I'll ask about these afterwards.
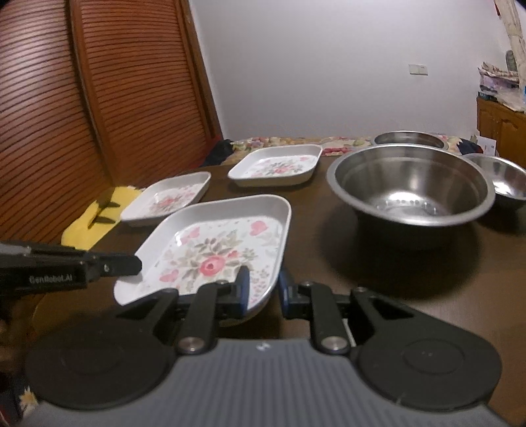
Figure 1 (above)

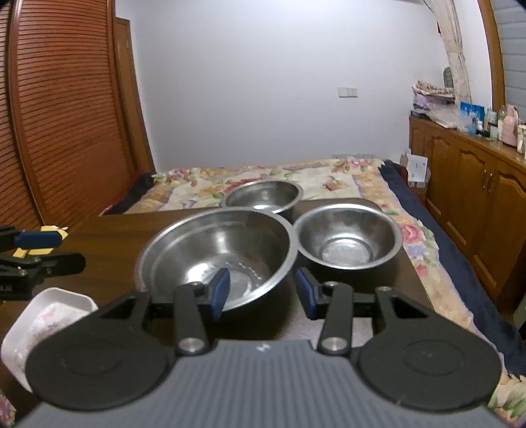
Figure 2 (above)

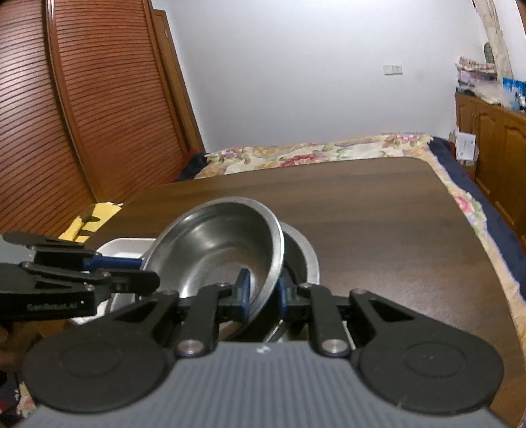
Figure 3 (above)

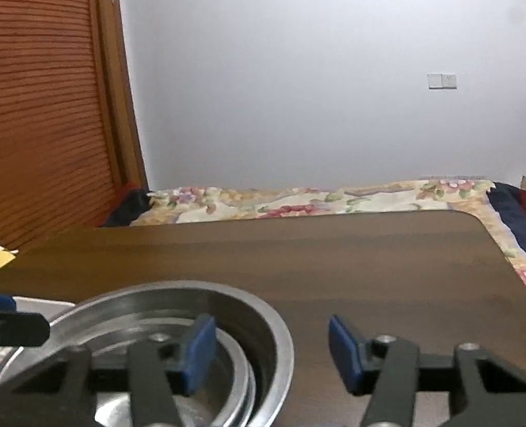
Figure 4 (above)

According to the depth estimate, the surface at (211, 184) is 237.5 cm from the camera.
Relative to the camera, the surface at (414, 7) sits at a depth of 172.2 cm.
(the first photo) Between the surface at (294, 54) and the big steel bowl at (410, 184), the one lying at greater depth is the surface at (294, 54).
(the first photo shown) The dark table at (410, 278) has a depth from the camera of 15.6 cm.
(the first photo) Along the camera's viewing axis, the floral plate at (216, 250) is 17.9 cm out.
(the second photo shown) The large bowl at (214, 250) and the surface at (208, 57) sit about 204.2 cm from each other.
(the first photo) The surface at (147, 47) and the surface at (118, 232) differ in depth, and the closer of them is the surface at (118, 232).
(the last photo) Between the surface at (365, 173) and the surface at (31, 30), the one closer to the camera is the surface at (31, 30).
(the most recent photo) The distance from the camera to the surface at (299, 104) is 207.5 cm.
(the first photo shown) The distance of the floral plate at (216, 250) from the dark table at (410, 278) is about 15.0 cm.
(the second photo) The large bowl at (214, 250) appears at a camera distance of 26.1 cm.
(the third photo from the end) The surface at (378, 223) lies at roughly 28.0 cm from the camera.
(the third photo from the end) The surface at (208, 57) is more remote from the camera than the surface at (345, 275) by 144.5 cm.
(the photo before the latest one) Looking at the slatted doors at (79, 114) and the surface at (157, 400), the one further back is the slatted doors at (79, 114).
